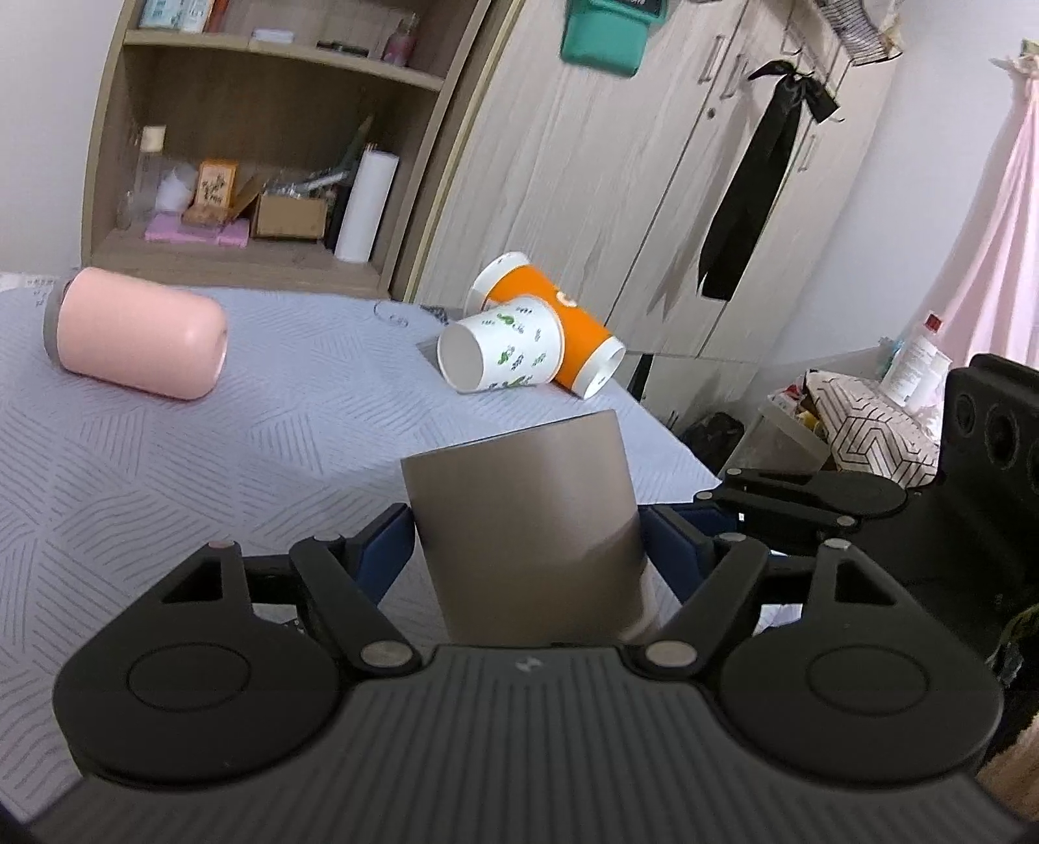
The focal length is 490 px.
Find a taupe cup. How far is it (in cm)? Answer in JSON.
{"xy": [519, 513], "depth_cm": 12.4}
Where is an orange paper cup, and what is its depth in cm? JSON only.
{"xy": [571, 324], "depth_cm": 40.9}
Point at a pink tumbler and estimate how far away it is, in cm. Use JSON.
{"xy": [137, 341], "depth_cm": 19.9}
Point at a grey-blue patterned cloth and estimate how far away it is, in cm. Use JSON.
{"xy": [195, 468], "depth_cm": 20.4}
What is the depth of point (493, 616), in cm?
12.6
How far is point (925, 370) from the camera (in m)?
0.628
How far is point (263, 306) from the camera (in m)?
0.355
